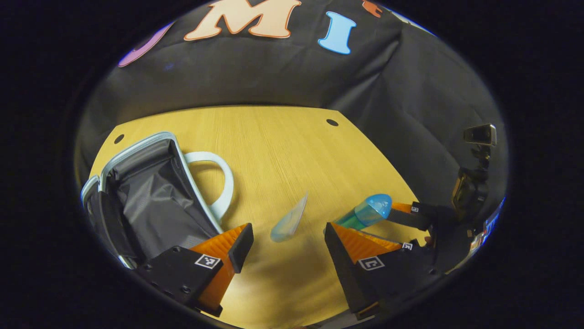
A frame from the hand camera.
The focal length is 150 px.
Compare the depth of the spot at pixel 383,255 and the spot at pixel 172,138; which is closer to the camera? The spot at pixel 383,255.
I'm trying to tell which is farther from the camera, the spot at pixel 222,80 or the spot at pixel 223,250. The spot at pixel 222,80.
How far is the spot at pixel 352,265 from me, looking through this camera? 0.068 meters.
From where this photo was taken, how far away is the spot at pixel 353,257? 0.075 meters.
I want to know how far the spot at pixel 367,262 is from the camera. 0.063 meters.
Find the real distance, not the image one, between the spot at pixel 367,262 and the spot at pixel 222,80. 0.556 meters.
